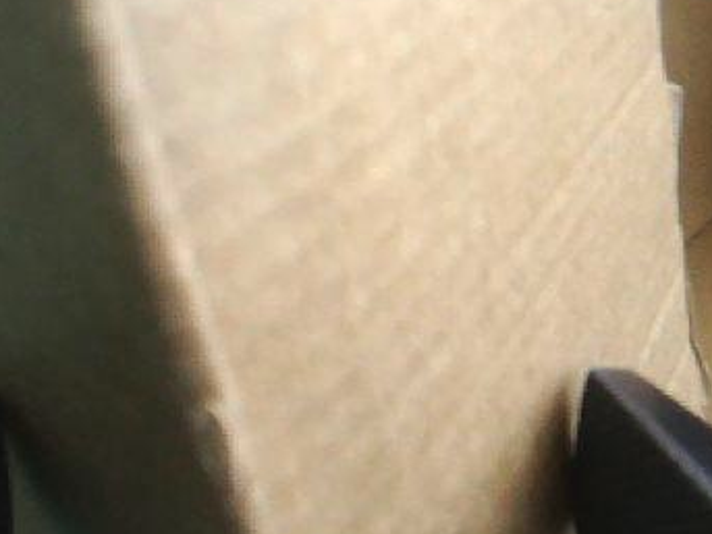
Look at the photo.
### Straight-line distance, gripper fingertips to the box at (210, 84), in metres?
0.060 metres

